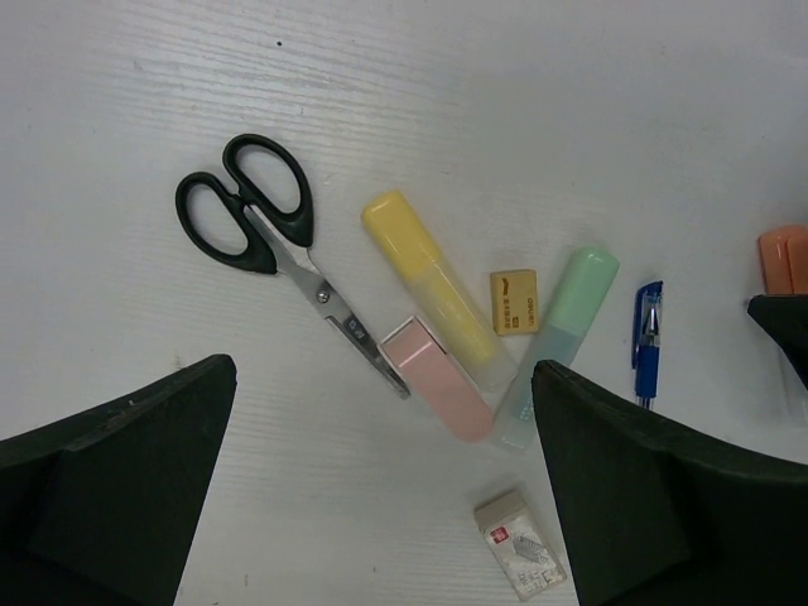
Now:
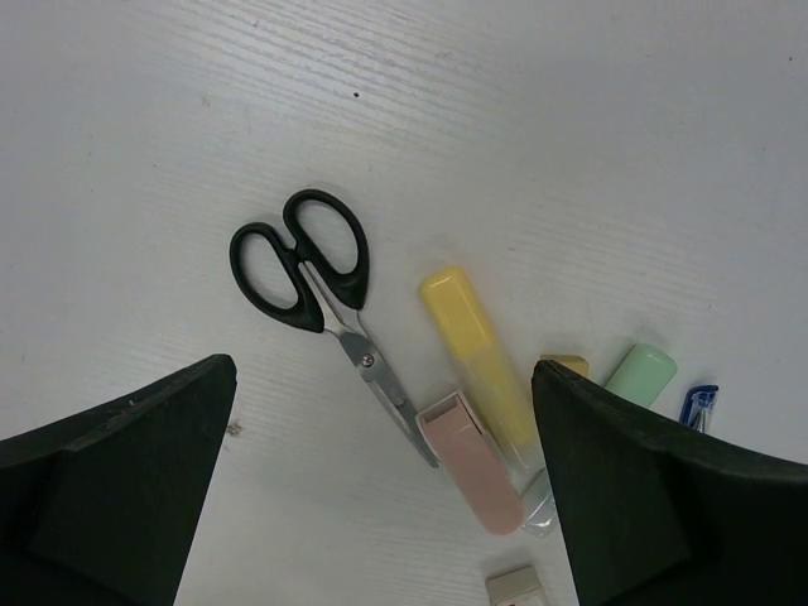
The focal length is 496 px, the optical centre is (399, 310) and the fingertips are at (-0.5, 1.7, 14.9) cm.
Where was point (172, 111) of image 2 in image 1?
[105, 77]
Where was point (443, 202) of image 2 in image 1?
[375, 134]
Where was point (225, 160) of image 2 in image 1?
[161, 118]
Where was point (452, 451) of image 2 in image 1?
[423, 379]
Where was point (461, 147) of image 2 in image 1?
[384, 82]
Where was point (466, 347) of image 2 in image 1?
[415, 268]
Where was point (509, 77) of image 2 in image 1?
[420, 13]
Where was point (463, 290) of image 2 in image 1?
[404, 213]
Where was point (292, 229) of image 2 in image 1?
[233, 174]
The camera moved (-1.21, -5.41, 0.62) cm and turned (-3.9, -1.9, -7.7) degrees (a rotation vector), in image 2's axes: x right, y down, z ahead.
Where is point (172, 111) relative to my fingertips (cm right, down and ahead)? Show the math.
In image 1: (105, 77)
Lens distortion: small
With the camera's turn undone = (105, 77) rotated by (3.9, 1.9, 7.7) degrees = (153, 2)
Shift in y = 2 - 111 = -109 px
Pixels from centre = 2 - 310 = -308 px
Depth = (focal length × move down - pixels from centre × move ahead) / shift = (496 × (-5.41) - (-308) × 0.62) / (-109) = (-2683.36 - (-190.96)) / (-109) = -2492.4 / (-109) = 22.9 cm
Right of the camera ≈ -10.6 cm
Down from the camera ≈ -9.3 cm
From the fingertips = (right, down, depth) - fingertips = (-10.6, -9.3, 22.9) - (-0.5, 1.7, 14.9) = (-10.1, -11.0, 8.0) cm
Would closing now pinch that exact spot? no
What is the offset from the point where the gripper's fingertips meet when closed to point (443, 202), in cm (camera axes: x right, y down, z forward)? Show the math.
In image 1: (375, 134)
Lens distortion: small
With the camera's turn undone = (375, 134) rotated by (3.9, 1.9, 7.7) degrees = (418, 95)
Shift in y = 95 - 202 = -107 px
Pixels from centre = 95 - 310 = -215 px
Depth = (focal length × move down - pixels from centre × move ahead) / shift = (496 × (-5.41) - (-215) × 0.62) / (-107) = (-2683.36 - (-133.3)) / (-107) = -2550.06 / (-107) = 23.8 cm
Right of the camera = (x - centre x) × depth / focal length = (443 - 399) × 23.8 / 496 = 2.1 cm
Down from the camera = (y - centre y) × depth / focal length = (202 - 310) × 23.8 / 496 = -5.2 cm
From the fingertips = (right, down, depth) - fingertips = (2.1, -5.2, 23.8) - (-0.5, 1.7, 14.9) = (2.6, -6.9, 8.9) cm
Would closing now pinch that exact spot? no
